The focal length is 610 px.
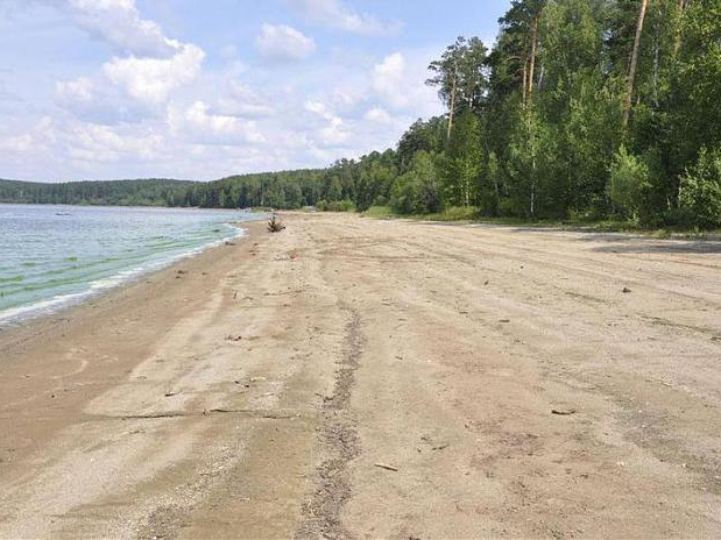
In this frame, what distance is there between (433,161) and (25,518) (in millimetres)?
66576

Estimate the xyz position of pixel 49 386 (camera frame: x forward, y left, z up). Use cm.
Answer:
(677, 347, -131)

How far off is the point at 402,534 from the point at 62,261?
84.4ft

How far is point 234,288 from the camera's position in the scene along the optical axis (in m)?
14.9

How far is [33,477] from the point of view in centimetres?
415

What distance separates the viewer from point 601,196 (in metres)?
35.9

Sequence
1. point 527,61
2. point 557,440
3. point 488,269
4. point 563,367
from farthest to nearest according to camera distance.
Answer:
point 527,61
point 488,269
point 563,367
point 557,440

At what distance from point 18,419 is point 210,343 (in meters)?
3.14

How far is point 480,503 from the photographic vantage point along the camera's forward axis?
352cm

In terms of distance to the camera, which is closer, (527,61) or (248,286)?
(248,286)

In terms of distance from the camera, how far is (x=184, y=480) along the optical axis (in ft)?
13.0

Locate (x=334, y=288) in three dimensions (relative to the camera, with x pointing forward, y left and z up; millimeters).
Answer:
(13256, 558, -393)

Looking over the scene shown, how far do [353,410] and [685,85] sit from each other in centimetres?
2852

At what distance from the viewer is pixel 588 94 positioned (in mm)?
40605

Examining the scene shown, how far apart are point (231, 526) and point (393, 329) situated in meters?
5.29

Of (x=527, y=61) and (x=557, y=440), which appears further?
(x=527, y=61)

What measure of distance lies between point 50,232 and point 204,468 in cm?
5398

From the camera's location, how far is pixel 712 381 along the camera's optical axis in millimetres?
5470

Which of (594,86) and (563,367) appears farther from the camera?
(594,86)

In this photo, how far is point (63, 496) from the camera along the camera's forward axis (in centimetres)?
379

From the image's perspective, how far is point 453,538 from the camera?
317 centimetres

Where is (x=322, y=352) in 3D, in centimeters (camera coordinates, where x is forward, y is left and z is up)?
(749, 47, -101)

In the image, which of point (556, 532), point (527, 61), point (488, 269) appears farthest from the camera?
point (527, 61)
